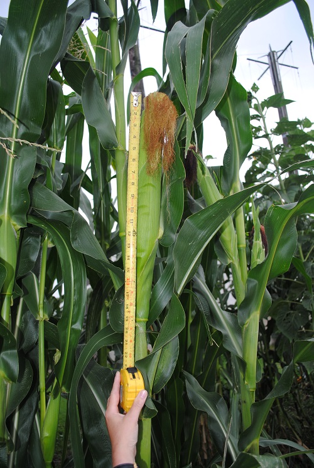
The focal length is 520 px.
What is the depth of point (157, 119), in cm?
112.9
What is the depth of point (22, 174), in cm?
120.6
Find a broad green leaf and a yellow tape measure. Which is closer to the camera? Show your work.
Broad green leaf: pixel (70, 298), depth: about 125.4 cm
Yellow tape measure: pixel (130, 263), depth: about 112.3 cm
Depths: 112.3 < 125.4
Closer: yellow tape measure
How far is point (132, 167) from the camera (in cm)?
114.8
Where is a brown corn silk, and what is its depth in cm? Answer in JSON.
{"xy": [159, 132], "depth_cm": 113.0}
